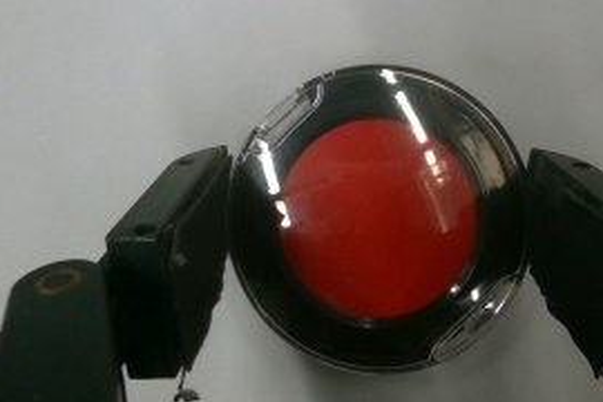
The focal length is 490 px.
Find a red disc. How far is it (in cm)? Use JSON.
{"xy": [378, 211], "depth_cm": 8.5}
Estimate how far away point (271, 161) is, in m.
0.089
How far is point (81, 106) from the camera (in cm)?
12.3
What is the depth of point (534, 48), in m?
0.122
